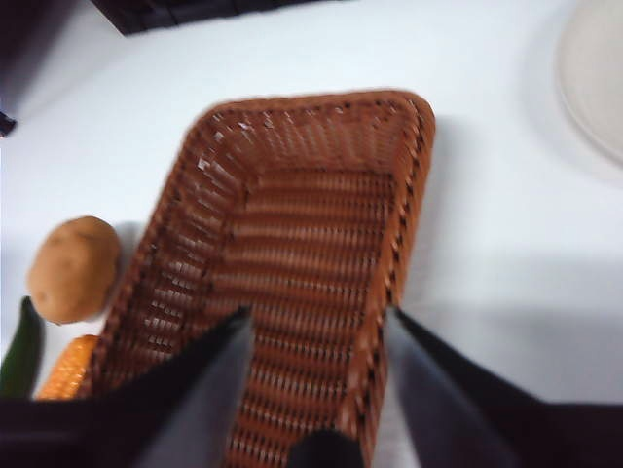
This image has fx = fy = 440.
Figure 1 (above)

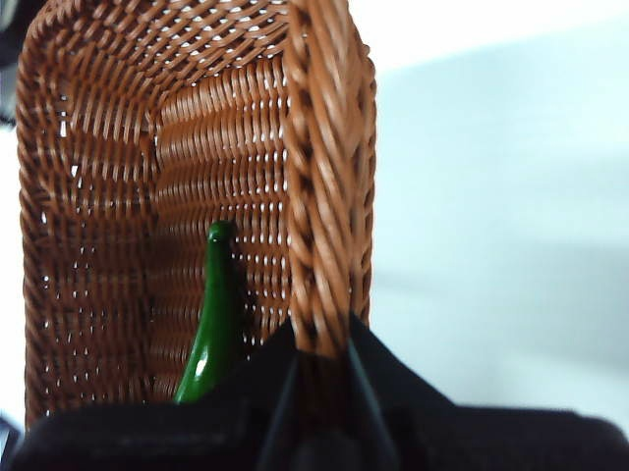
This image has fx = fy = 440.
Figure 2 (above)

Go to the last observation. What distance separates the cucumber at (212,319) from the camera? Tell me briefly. About 19.3 centimeters.
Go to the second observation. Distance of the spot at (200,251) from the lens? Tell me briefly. It's roughly 23.0 centimeters from the lens.
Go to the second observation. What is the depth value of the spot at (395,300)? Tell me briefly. About 31.9 centimeters.
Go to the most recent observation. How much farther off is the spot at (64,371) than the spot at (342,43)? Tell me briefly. Roughly 11.3 centimeters.
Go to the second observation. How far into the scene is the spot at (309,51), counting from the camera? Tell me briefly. Estimated at 11.0 centimeters.
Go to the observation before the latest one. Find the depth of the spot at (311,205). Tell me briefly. About 34.7 centimeters from the camera.
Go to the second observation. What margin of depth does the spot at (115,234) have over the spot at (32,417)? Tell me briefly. Around 3.7 centimeters, I think.
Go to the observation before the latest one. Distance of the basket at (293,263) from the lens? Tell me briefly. I'd say 33.1 centimeters.
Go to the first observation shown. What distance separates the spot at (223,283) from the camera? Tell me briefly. 34.2 centimeters, roughly.
